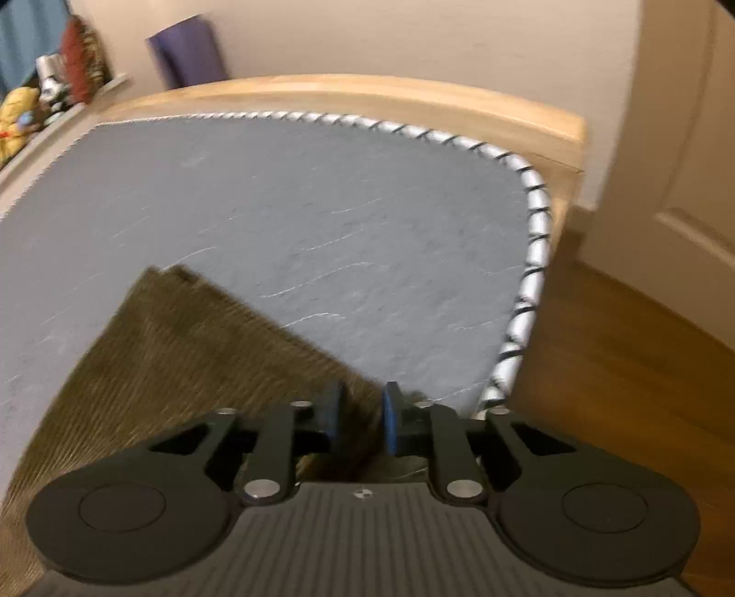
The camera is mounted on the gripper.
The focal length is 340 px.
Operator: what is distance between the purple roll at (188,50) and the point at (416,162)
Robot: Looks like 1015 mm.
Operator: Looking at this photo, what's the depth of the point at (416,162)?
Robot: Roughly 400 mm from the viewpoint.
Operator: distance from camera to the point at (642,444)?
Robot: I'd estimate 569 mm.
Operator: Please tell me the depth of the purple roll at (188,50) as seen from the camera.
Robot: Approximately 792 mm.
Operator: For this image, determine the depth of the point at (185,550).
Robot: It's roughly 38 mm from the lens.
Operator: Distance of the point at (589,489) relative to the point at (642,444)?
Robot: Best guess: 850 mm.
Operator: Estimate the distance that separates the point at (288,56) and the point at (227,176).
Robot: My estimate is 673 mm.
